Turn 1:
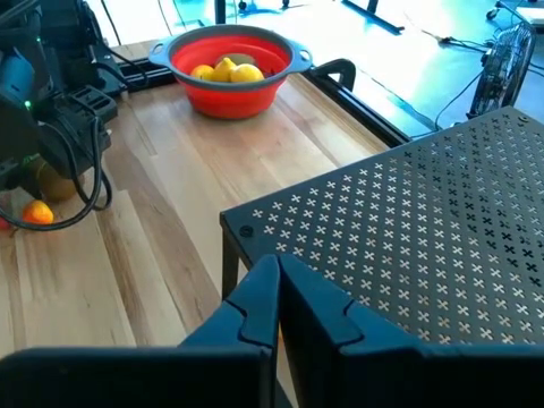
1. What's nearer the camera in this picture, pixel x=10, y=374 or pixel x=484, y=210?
pixel x=10, y=374
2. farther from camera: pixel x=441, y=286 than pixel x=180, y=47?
no
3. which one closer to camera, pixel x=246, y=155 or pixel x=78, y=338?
pixel x=78, y=338
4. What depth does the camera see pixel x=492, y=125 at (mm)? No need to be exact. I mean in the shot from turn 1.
roughly 354 mm
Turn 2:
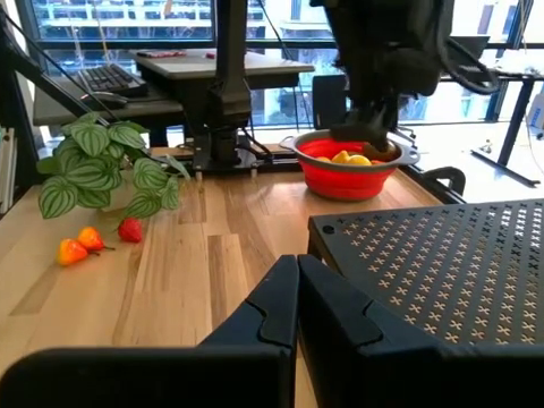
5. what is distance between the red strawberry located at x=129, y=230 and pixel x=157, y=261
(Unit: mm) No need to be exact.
roughly 71 mm
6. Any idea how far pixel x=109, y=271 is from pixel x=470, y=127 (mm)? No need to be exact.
roughly 4718 mm
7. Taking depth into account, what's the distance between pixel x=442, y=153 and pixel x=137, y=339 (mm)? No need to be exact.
roughly 3823 mm
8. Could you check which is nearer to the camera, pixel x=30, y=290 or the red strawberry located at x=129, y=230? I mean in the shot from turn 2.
pixel x=30, y=290
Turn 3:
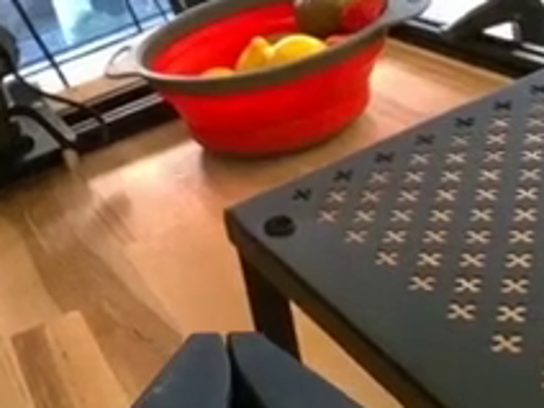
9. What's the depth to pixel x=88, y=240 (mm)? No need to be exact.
roughly 568 mm
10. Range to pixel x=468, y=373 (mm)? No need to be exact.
roughly 191 mm
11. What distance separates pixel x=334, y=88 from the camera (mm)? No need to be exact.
roughly 582 mm
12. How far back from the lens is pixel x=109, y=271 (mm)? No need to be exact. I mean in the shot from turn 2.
roughly 459 mm
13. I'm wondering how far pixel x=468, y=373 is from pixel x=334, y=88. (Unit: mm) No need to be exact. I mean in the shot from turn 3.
roughly 409 mm
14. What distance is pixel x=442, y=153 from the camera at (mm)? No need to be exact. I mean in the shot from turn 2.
roughly 3660 mm
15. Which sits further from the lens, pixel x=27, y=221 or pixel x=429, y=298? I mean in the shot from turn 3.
pixel x=27, y=221
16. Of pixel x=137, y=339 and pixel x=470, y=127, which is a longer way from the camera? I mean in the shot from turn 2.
pixel x=470, y=127
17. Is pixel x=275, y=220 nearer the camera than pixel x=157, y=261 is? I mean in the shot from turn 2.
no
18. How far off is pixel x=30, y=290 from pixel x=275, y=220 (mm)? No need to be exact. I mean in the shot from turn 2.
roughly 340 mm
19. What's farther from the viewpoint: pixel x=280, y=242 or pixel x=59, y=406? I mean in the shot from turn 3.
pixel x=59, y=406
